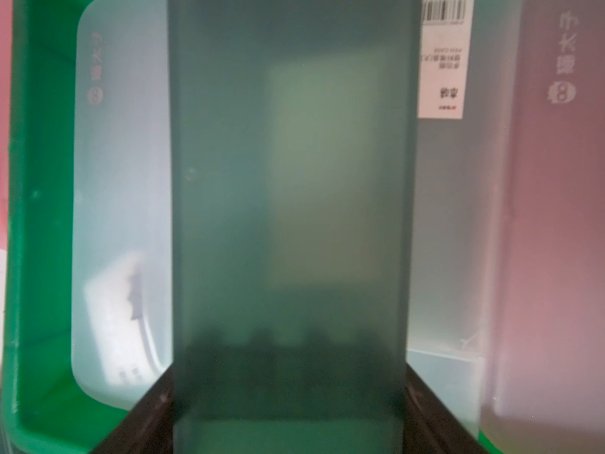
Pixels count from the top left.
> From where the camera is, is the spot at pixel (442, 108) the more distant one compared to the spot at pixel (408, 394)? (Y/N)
Y.
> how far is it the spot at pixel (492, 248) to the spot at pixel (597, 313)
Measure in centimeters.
5.1 cm.
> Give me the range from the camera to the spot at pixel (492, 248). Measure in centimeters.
12.5 cm.
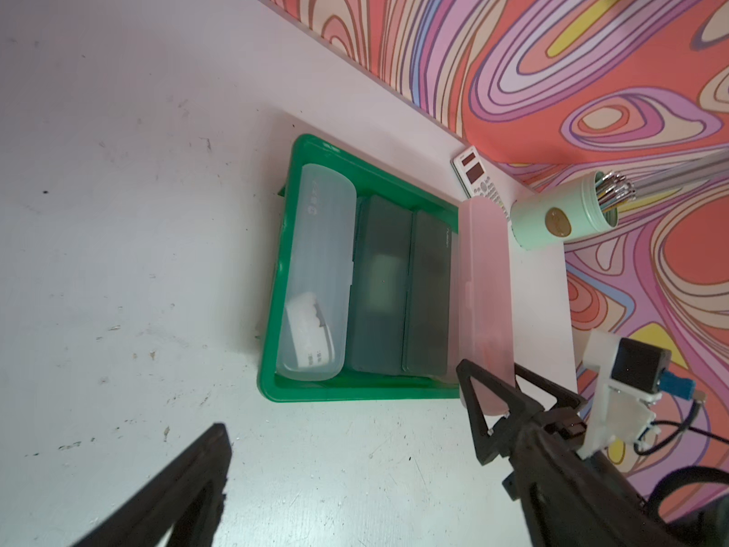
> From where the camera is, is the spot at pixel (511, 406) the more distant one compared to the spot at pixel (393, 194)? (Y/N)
N.
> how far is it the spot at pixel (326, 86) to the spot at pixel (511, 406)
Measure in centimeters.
42.3 cm.
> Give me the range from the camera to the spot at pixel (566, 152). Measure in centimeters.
63.2 cm.
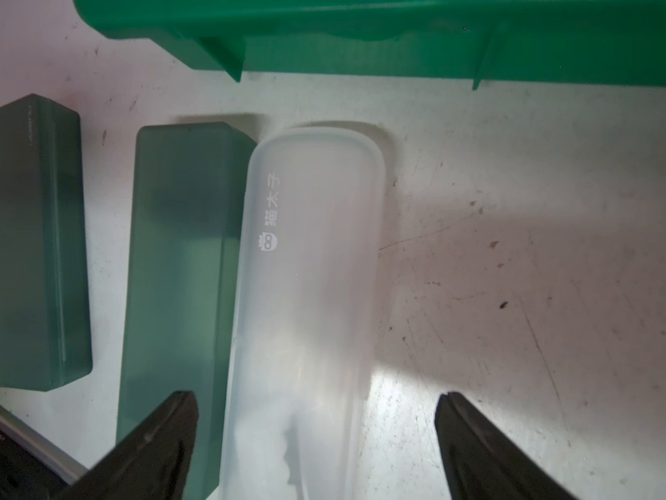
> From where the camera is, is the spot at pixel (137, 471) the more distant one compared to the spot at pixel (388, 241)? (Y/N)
N.
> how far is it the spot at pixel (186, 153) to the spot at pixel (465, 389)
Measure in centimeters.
19.1 cm.
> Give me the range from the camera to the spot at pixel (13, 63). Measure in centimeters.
23.9 cm.
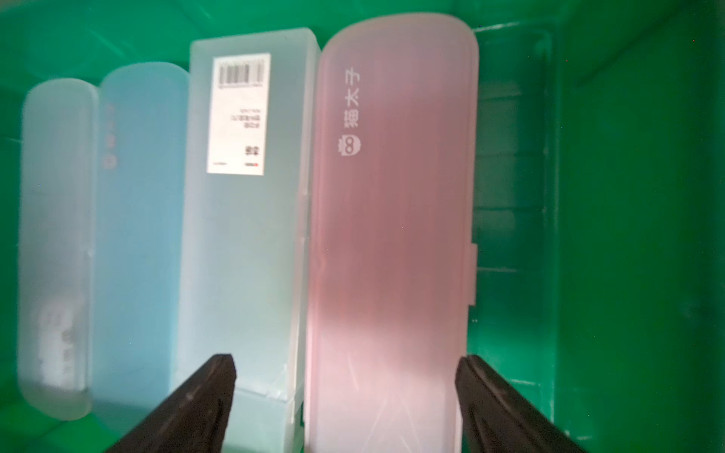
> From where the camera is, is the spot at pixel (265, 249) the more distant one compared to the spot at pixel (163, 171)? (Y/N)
N.
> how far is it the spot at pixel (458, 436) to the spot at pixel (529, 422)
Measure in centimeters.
6.1 cm.
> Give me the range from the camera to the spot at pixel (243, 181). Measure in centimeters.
13.3 cm.
